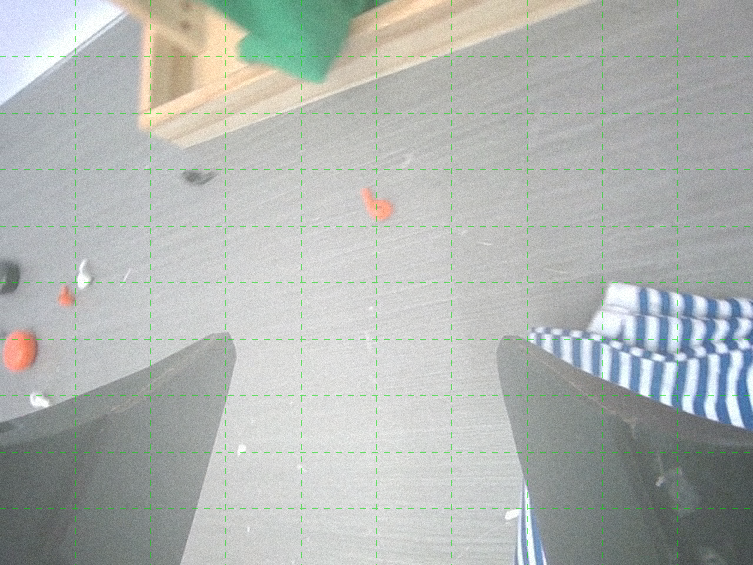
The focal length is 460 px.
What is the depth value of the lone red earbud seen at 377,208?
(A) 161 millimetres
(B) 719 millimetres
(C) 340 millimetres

(C) 340 millimetres

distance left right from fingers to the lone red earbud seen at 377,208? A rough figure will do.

7 millimetres right

